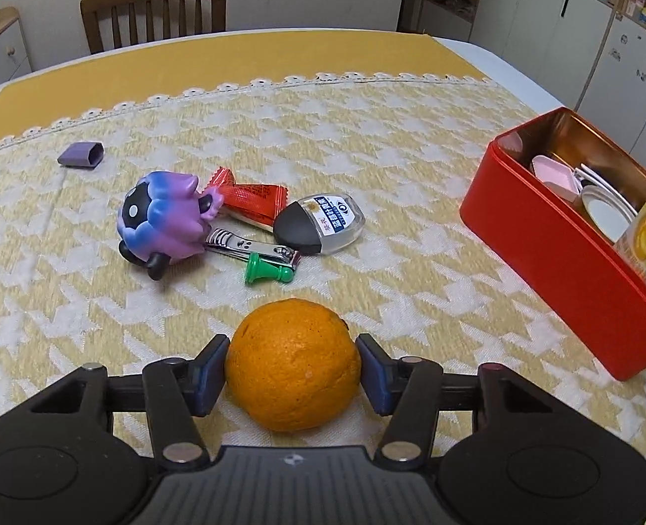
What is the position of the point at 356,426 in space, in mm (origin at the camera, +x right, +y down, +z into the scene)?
(16, 75, 159)

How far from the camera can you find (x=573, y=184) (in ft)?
0.925

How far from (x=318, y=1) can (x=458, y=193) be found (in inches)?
43.41

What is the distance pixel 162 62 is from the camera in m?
0.368

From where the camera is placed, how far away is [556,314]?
0.211 meters

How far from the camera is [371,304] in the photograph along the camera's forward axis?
20.2 centimetres

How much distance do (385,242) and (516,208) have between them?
0.087 m

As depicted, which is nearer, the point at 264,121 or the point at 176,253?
the point at 176,253

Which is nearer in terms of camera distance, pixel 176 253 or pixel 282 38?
pixel 176 253

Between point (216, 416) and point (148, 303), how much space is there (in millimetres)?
73

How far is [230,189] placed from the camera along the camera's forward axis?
21.1cm

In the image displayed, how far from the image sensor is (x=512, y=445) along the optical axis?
0.189 ft

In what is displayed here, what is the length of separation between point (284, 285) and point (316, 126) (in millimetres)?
164

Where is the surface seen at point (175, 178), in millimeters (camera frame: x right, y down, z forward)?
(-77, -44, 181)

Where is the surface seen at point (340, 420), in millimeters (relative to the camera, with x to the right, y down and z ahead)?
(9, 72, 160)

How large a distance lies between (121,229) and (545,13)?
2427 mm

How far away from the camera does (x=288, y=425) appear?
0.126 m

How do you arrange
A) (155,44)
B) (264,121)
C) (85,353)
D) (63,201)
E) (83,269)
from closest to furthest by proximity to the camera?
(85,353)
(83,269)
(63,201)
(264,121)
(155,44)

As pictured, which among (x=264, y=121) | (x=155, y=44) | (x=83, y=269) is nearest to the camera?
(x=83, y=269)

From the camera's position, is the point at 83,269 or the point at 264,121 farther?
the point at 264,121

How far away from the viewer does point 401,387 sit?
4.24 inches

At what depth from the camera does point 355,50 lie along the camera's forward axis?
1.412 feet

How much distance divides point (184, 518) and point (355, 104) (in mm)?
353
